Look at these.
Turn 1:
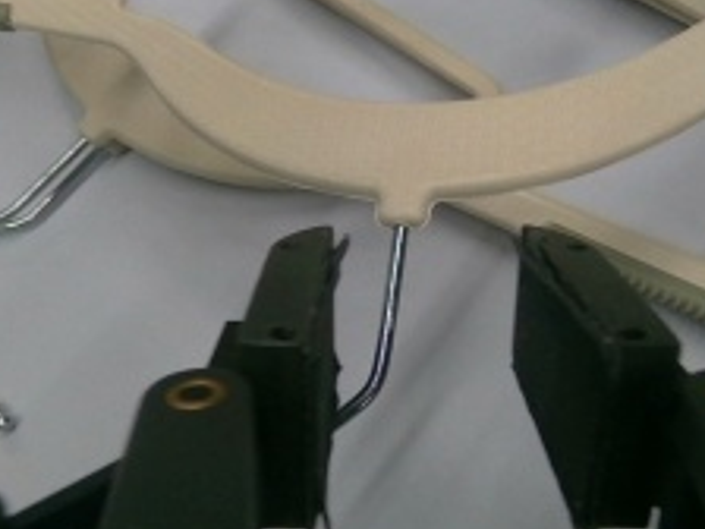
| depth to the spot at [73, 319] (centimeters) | 16.2 |
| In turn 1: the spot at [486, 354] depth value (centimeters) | 15.2 |
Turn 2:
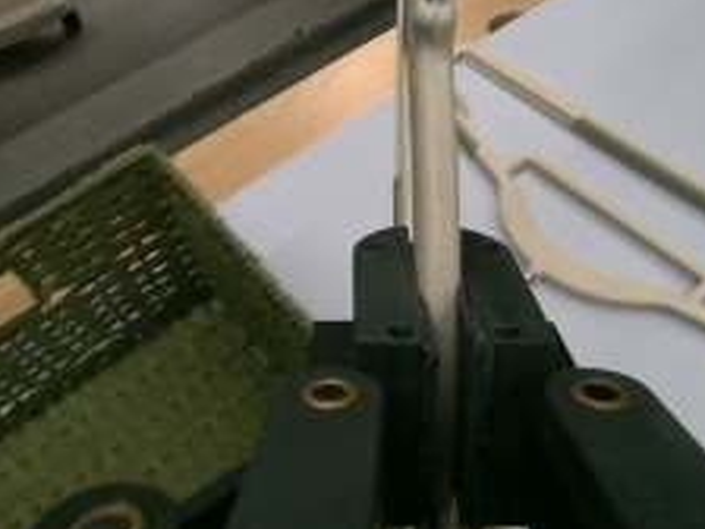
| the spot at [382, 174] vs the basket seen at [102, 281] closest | basket seen at [102, 281] |
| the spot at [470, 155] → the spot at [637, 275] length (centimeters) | 14.6 |
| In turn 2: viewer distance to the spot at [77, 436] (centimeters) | 38.2 |
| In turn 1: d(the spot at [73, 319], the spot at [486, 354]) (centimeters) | 9.6 |
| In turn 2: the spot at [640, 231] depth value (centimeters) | 42.8 |
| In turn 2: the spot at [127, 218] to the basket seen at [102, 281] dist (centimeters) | 4.1 |
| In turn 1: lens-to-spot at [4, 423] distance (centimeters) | 15.3 |
